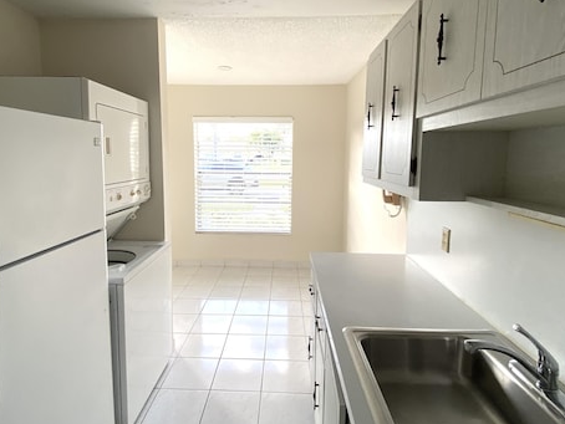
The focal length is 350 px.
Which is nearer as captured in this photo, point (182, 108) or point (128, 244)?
point (128, 244)

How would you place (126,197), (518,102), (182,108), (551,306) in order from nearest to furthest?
(518,102) → (551,306) → (126,197) → (182,108)

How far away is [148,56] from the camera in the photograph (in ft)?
7.78

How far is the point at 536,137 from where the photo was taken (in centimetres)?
120

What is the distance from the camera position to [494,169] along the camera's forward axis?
54.8 inches

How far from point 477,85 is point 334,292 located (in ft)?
3.61

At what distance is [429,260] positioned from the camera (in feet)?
6.53

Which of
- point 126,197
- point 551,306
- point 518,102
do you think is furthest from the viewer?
point 126,197

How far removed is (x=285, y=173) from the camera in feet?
15.0

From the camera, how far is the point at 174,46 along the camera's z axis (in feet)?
9.41

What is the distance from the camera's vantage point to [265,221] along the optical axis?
186 inches

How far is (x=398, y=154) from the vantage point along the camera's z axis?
1.61 meters

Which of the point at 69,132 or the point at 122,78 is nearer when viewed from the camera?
the point at 69,132

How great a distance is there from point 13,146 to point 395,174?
4.93ft

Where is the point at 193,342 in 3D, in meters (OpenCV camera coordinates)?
(-0.75, 1.08, 2.94)

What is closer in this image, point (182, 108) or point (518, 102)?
point (518, 102)

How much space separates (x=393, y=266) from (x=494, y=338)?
830 millimetres

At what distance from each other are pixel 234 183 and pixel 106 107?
2.73m

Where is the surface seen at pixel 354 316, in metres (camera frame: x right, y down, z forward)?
(0.29, 0.43, 1.47)

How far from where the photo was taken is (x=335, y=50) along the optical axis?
2.96 metres

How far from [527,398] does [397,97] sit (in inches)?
48.5

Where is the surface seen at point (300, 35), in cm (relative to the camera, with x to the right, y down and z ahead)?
(14, -138, 262)

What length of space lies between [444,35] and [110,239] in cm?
241
